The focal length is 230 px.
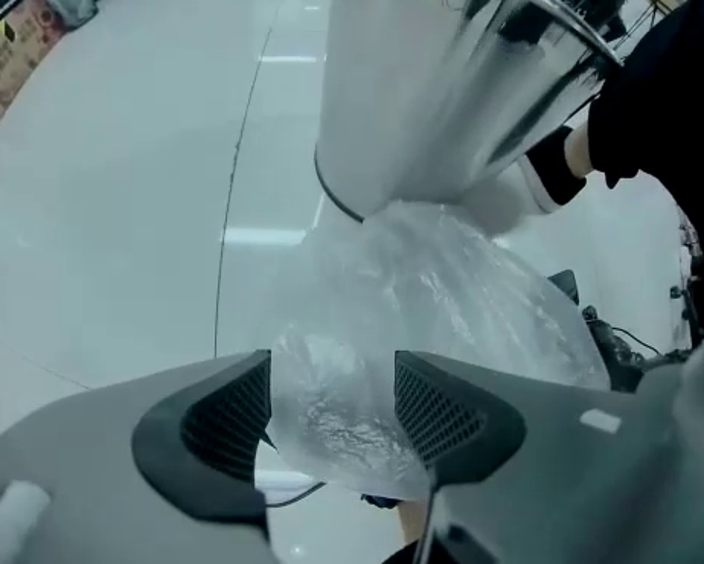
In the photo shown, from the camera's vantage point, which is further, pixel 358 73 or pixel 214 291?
pixel 214 291

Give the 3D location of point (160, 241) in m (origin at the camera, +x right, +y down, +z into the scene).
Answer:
(-0.281, -0.051, 0.270)

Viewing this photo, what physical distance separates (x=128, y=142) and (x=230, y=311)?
38.6 centimetres

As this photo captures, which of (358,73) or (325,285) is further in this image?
(325,285)

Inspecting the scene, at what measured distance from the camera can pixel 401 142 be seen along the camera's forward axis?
0.595ft

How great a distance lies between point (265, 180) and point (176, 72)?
15.40 inches

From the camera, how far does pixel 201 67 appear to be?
0.302m

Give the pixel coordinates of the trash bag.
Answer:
(435, 288)

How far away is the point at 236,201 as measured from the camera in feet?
0.979

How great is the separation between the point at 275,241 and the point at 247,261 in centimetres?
4.7

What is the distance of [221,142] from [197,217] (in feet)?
0.456

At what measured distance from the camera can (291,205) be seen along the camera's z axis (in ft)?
1.031

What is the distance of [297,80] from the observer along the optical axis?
33.8 cm

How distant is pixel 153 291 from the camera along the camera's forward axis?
0.263m

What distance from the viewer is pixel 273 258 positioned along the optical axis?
0.302 meters

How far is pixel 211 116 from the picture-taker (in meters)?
0.299

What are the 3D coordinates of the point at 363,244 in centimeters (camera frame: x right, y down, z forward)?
(1.7, -5.3, 32.3)

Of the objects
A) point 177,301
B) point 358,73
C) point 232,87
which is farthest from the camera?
point 232,87
